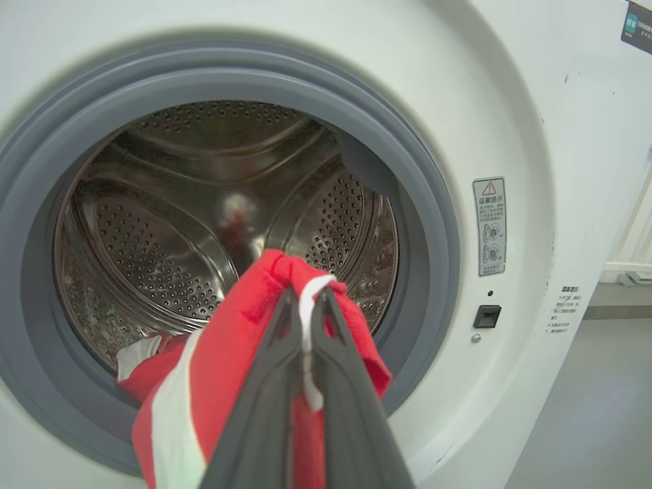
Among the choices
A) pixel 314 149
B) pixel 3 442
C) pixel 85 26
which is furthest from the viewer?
pixel 314 149

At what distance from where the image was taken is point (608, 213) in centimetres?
25.2

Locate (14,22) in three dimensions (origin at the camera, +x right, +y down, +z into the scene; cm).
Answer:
(-14.0, -10.0, 13.3)

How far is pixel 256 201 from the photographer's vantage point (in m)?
0.49

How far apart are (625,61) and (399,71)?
16.2cm

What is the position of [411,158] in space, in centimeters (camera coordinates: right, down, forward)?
(5.5, -5.4, 21.0)

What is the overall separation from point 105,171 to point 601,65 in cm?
52.2

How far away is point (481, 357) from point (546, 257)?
10.4 cm

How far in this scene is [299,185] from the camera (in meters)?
0.50

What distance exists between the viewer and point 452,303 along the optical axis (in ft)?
0.86

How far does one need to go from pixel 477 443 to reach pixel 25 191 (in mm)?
395

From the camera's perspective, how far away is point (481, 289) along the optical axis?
267mm

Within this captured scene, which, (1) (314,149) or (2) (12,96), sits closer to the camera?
(2) (12,96)

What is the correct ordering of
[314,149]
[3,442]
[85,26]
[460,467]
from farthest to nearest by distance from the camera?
[314,149]
[460,467]
[3,442]
[85,26]

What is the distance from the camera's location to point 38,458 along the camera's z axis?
0.709ft

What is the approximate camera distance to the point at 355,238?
0.58 metres

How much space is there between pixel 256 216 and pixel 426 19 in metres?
0.37

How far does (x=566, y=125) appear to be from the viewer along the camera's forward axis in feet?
0.71

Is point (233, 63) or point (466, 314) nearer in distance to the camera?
point (233, 63)

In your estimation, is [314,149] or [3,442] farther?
[314,149]

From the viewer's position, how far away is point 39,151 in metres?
0.15

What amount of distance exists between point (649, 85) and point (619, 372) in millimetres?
1160

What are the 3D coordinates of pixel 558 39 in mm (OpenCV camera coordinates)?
(143, -126, 196)
